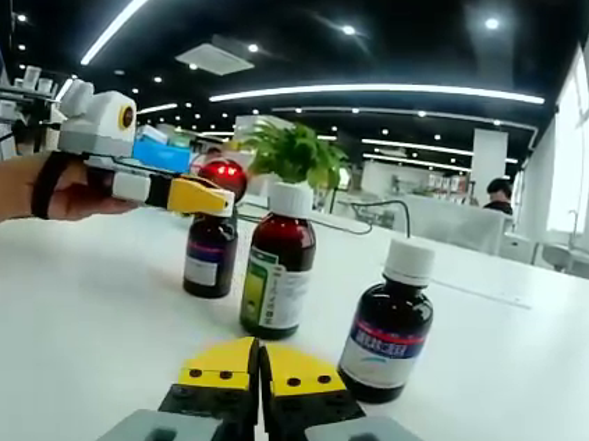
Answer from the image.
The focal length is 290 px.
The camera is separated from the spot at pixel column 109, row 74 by 4.34 meters.
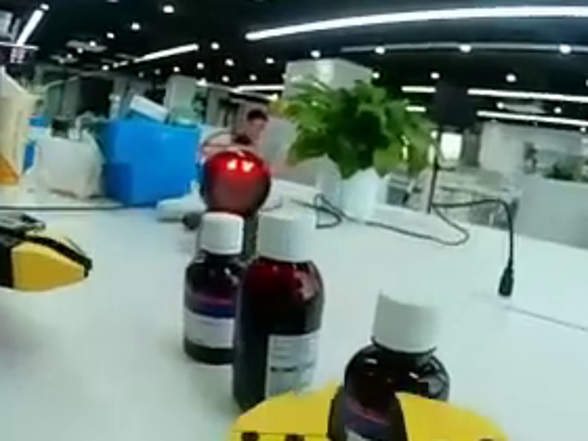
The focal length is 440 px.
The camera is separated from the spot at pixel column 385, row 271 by 0.59 meters.
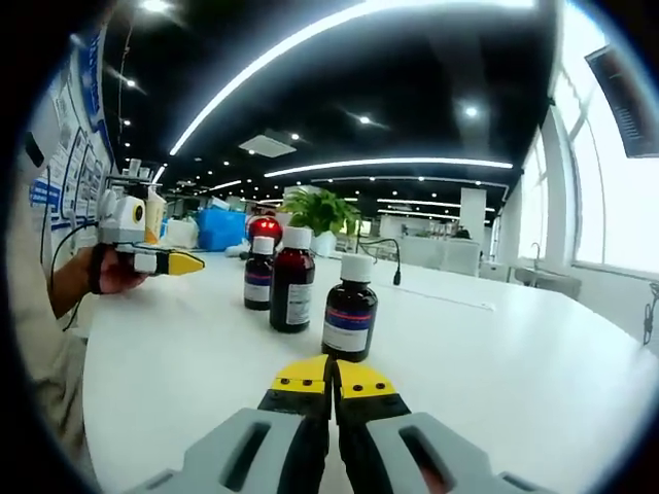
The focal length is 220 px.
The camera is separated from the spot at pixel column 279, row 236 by 0.54 meters.
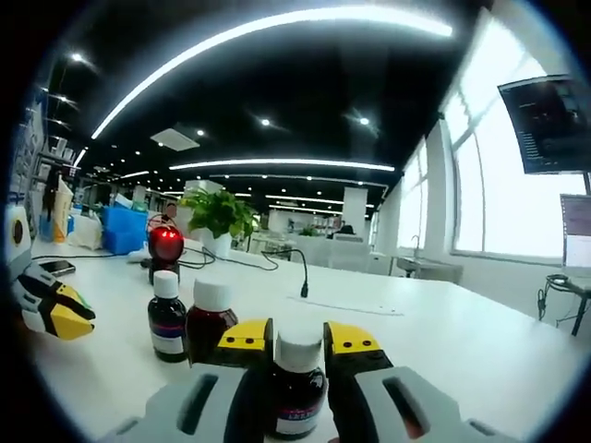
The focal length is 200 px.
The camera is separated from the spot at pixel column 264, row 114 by 2.82 meters.
